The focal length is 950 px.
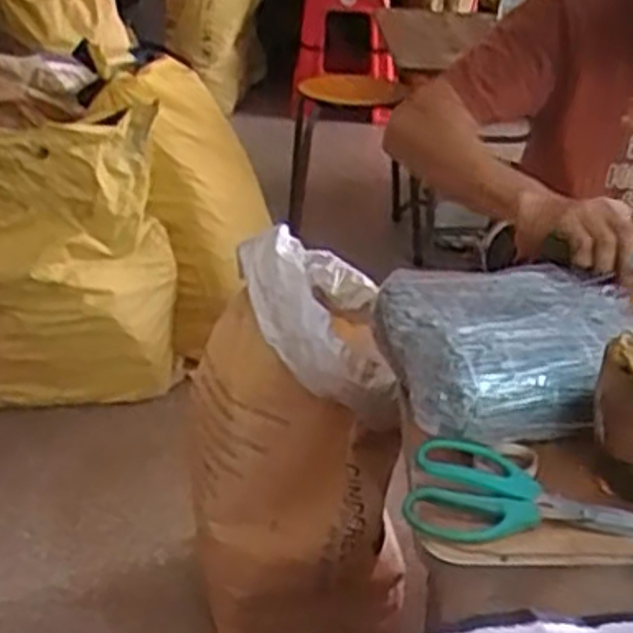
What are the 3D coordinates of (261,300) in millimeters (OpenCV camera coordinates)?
(-65, -18, 1163)

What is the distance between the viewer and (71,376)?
6.142 feet

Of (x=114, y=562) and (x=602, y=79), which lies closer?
(x=602, y=79)

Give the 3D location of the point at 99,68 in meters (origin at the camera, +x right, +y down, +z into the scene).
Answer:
(-0.389, -0.447, 1.817)

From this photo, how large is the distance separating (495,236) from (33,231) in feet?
3.13

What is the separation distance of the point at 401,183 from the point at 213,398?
1503 millimetres

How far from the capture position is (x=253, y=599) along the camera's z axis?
4.046ft

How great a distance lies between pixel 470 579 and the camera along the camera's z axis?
621mm

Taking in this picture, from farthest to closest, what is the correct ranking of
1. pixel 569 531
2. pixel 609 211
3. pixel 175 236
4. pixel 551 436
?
pixel 175 236, pixel 609 211, pixel 551 436, pixel 569 531

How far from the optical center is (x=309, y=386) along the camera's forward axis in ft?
3.66

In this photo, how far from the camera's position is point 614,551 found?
64.2 centimetres

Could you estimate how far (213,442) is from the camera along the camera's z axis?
1.22 meters

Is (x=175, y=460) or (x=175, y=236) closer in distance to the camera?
(x=175, y=460)

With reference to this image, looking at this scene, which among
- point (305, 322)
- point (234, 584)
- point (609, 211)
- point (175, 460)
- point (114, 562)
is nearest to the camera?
point (609, 211)

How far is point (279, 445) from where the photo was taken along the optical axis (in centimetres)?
117.2

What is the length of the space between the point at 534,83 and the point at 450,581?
58.9 centimetres

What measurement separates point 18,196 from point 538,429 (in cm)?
120.7

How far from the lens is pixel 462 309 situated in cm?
81.4

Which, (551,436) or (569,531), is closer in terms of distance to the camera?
(569,531)

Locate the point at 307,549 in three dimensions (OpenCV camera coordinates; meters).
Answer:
(-0.012, 0.293, 1.182)

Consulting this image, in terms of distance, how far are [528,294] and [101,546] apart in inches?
39.34

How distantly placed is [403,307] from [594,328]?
0.17 m

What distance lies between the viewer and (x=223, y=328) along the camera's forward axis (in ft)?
4.01
